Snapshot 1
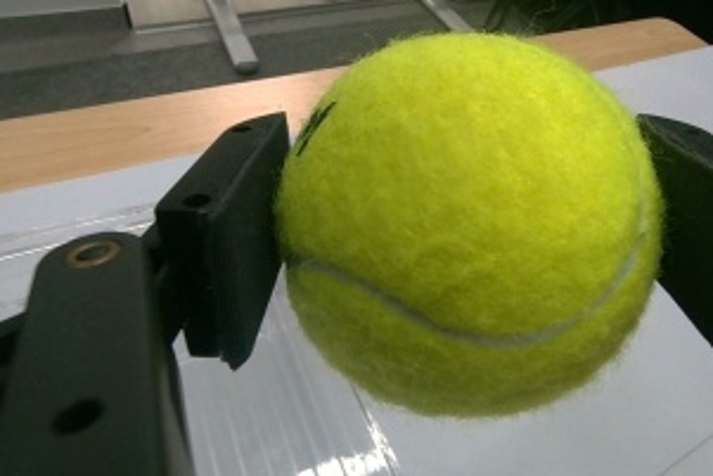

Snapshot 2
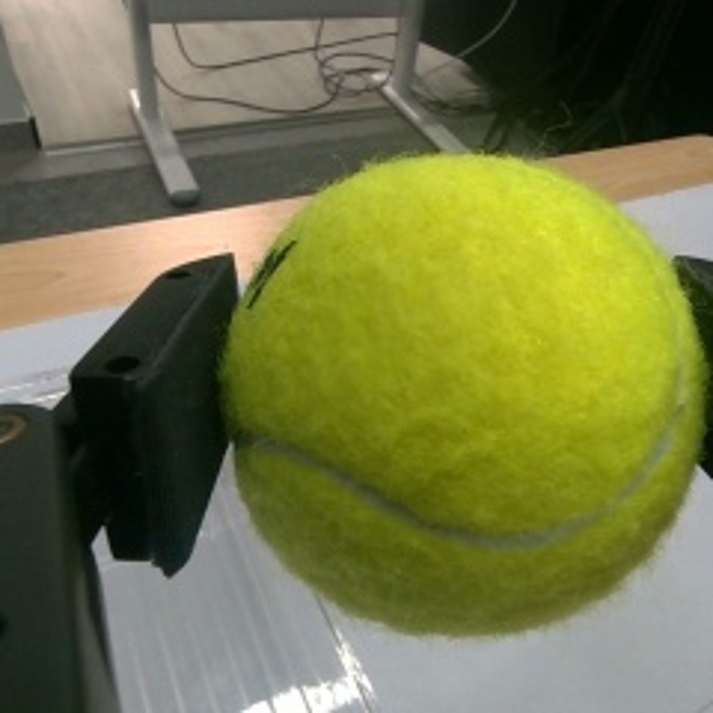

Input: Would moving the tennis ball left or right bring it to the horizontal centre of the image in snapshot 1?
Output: left
